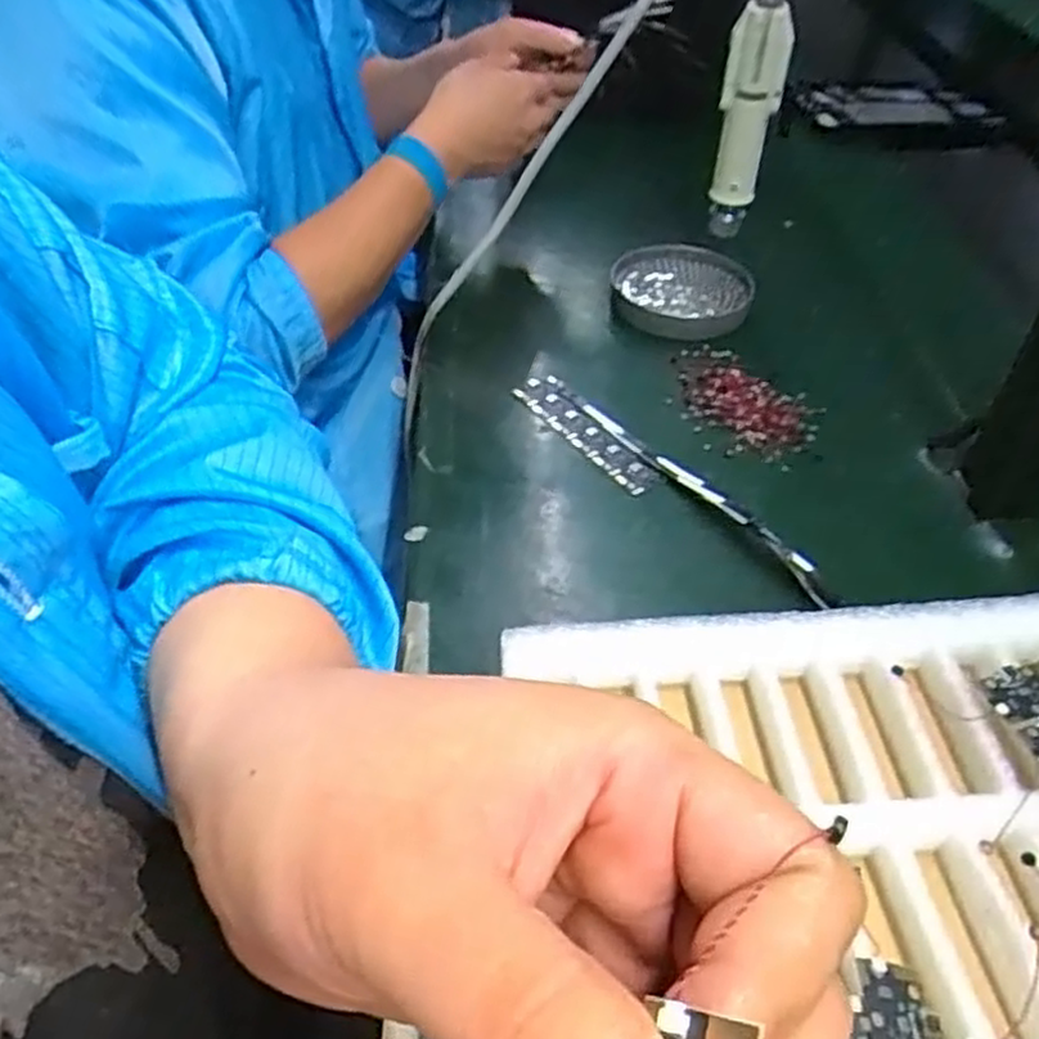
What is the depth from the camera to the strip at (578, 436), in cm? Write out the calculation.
Opposite edges: (527, 380), (646, 491)
Actual size across the view ≈ 11.3 cm
Size in pixels = √((646 − 527)² + (491 − 380)²) = 163 px
Focal length ≈ 870 px
Depth = focal length × actual size / size in pixels = 870 × 11.3 / 163 = 60.3 cm
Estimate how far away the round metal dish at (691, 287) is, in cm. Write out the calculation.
Opposite edges: (610, 276), (753, 300)
Actual size across the view ≈ 12.2 cm
Size in pixels = √((753 − 610)² + (300 − 276)²) = 145 px
Depth = focal length × actual size / size in pixels = 870 × 12.2 / 145 = 73.2 cm
